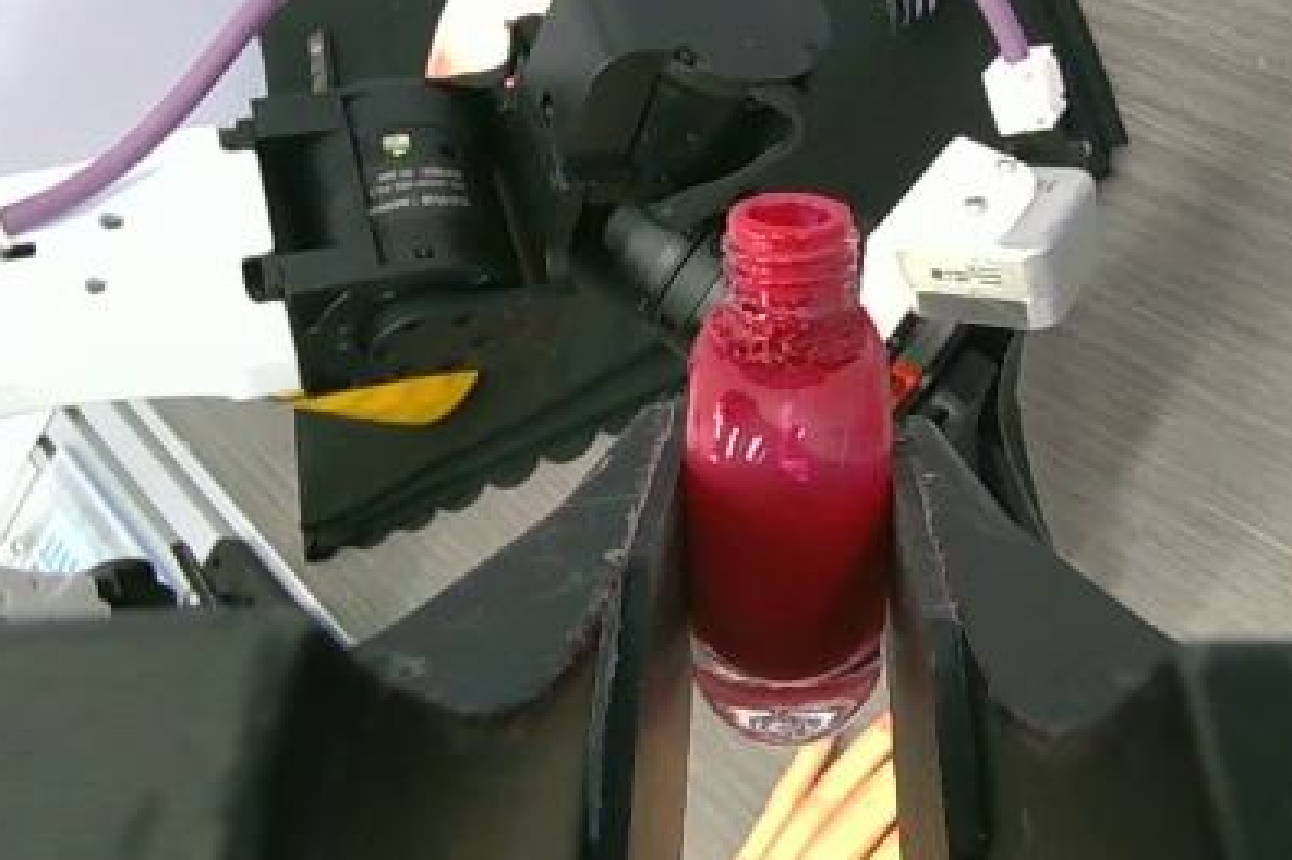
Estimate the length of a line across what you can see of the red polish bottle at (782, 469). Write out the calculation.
Real size ~ 1.9 cm
Opposite edges: (685, 469), (888, 469)
Apparent size = 888 - 685 = 203 px
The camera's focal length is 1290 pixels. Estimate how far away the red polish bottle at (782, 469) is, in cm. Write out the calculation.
Distance = focal length * real size / apparent size = 1290 * 1.9 / 203 = 12.1 cm
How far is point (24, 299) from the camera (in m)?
0.310
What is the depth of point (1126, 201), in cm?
49.6
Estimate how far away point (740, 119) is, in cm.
33.7
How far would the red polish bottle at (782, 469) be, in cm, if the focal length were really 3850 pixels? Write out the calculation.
Distance = focal length * real size / apparent size = 3850 * 1.9 / 203 = 36.0 cm
